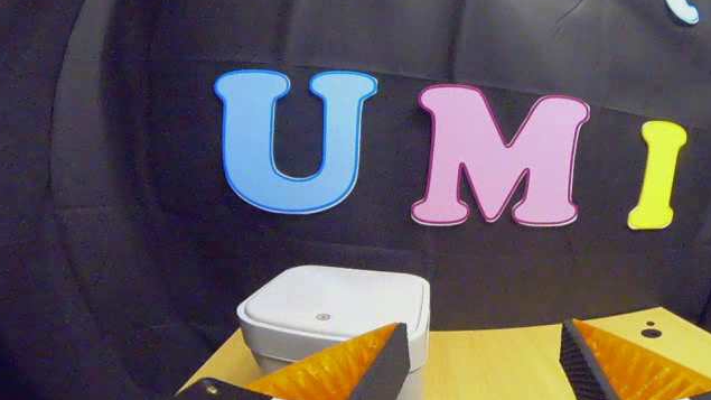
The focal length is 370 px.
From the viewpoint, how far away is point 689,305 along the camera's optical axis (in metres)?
0.66

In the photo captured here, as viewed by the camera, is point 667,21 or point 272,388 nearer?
point 272,388

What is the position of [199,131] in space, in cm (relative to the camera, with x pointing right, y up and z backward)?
(-35.6, 15.3, -73.0)

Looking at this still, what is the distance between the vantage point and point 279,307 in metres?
0.38

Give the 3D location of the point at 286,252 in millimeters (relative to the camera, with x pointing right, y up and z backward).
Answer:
(-155, -126, -761)

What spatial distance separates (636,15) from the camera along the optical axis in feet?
1.74

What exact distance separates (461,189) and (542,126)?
222 mm

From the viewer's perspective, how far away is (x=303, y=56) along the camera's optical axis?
0.67 metres

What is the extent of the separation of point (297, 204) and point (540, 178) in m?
0.50

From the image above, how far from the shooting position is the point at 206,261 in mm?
799

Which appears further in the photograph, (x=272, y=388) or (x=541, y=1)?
(x=541, y=1)

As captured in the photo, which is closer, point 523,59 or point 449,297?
point 523,59

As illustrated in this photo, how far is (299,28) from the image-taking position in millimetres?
662

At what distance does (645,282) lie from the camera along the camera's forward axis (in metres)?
0.67

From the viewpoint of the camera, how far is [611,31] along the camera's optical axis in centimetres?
55.4

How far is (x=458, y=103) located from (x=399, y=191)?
0.743ft

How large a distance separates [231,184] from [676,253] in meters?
1.09

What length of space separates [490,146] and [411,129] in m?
0.16

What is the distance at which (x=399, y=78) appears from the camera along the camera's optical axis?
2.157ft

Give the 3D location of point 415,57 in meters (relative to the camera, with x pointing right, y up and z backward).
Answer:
(0.103, 0.314, -0.644)

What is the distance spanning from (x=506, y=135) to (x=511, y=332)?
1.789 ft
